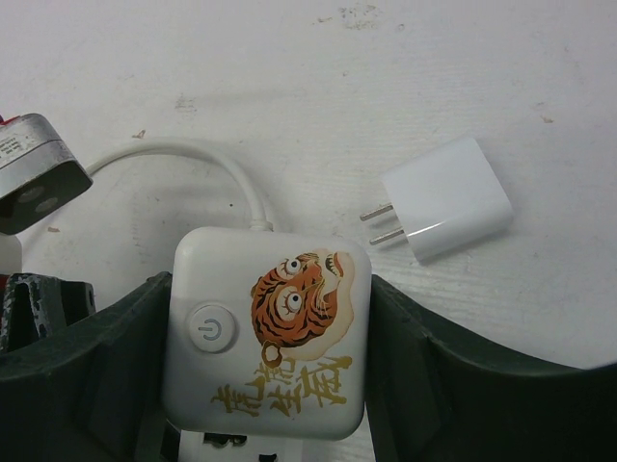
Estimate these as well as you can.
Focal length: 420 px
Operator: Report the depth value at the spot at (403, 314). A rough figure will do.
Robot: 10cm
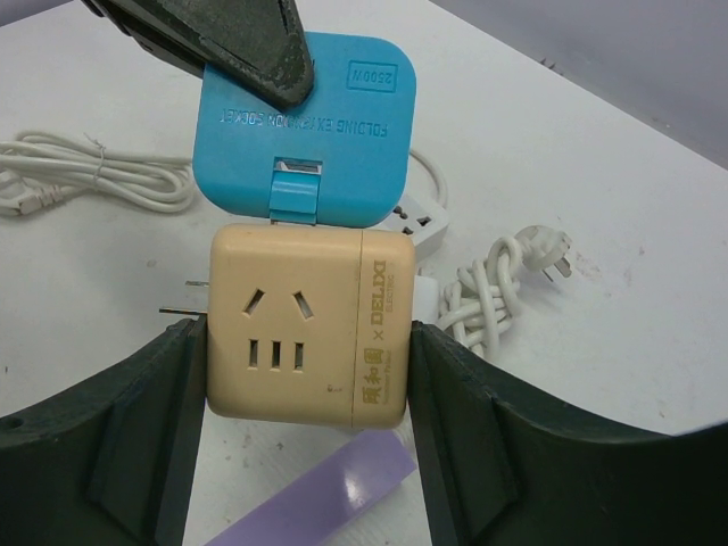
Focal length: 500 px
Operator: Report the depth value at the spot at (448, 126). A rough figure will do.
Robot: 49cm
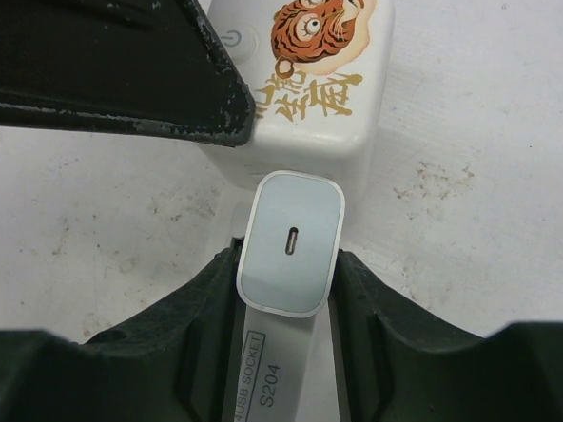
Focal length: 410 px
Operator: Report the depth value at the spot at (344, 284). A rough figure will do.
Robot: 11cm
